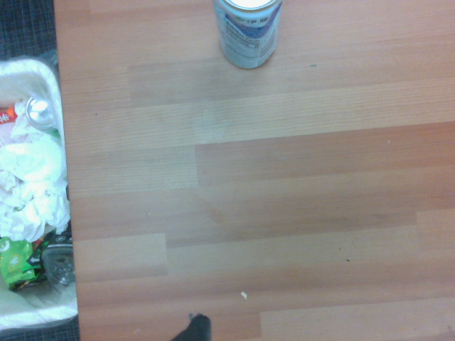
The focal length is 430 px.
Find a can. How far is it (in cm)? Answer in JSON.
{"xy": [247, 31], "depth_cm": 34.7}
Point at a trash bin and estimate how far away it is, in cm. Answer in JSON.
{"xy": [35, 314], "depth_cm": 91.2}
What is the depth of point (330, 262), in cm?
43.7
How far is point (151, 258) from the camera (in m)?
0.44
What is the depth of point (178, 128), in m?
0.45
